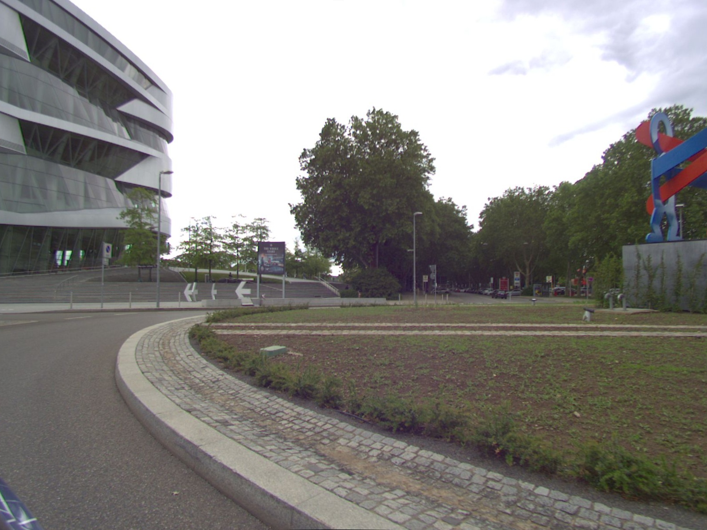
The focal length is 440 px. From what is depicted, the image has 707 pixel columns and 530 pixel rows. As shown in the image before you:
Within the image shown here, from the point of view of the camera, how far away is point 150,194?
60063 mm

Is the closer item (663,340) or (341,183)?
(663,340)

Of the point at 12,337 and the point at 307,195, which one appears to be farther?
the point at 307,195

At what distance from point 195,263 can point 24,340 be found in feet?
178

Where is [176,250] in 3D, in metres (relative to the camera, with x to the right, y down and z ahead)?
(-28.56, -2.23, 70.20)

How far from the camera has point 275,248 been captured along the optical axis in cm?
4930

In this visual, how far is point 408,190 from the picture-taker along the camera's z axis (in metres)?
50.3

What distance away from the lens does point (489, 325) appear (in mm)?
10920

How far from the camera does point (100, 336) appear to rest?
35.8ft

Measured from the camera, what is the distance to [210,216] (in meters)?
64.4

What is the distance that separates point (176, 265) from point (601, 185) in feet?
203

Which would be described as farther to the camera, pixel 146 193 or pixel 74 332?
pixel 146 193

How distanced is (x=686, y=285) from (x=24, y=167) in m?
80.7

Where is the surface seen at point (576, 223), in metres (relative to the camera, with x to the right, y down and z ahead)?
(33.59, -6.05, 67.58)

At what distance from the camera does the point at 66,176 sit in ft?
243

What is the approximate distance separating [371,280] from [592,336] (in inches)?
1703

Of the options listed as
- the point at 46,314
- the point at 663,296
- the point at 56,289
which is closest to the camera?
the point at 663,296

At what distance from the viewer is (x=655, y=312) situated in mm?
13945

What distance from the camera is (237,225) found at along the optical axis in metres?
75.3

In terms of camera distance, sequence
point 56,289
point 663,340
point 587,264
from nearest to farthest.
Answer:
point 663,340 < point 56,289 < point 587,264

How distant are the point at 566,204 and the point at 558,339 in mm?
74860

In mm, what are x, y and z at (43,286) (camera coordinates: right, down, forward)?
(-35611, 2380, 49599)

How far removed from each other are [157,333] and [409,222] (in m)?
42.1
